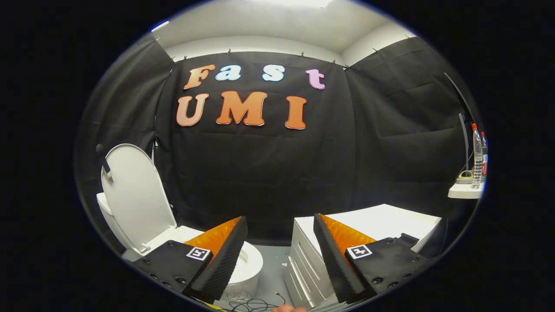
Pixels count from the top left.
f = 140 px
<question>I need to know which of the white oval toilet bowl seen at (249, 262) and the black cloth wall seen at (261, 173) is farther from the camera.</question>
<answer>black cloth wall</answer>
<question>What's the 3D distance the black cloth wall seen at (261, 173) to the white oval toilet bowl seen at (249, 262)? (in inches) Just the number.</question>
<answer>30.0</answer>
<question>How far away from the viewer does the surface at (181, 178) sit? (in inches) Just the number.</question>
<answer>41.5</answer>
